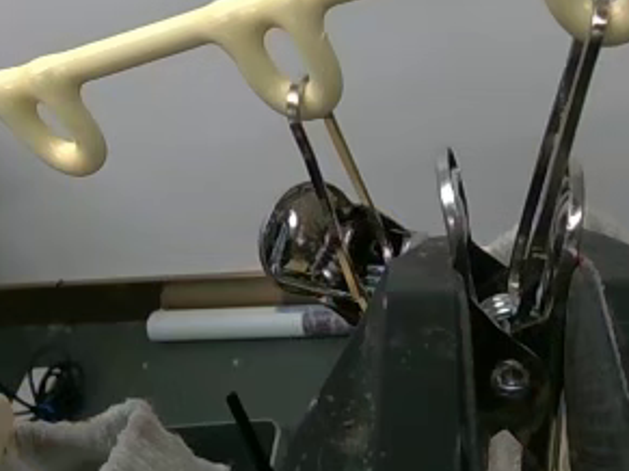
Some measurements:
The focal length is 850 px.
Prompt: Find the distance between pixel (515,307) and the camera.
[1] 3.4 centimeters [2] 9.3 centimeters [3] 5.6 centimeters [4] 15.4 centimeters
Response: 2

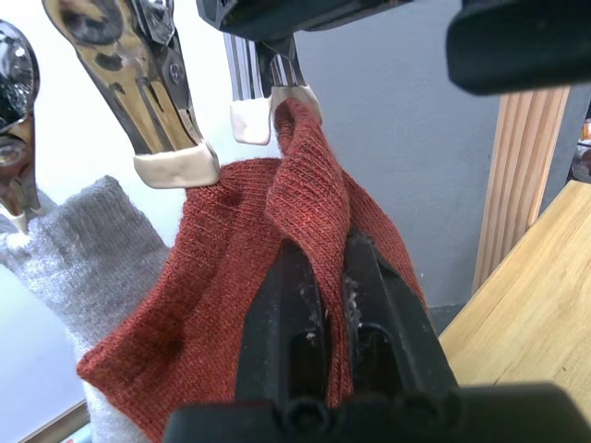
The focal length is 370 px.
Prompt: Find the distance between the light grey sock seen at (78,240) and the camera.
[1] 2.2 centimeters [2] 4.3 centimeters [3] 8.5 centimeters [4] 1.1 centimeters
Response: 3

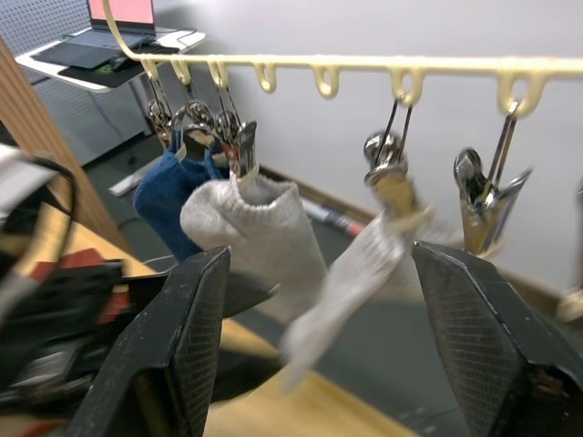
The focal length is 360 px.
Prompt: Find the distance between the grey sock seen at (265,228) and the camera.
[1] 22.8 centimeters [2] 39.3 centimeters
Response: 1

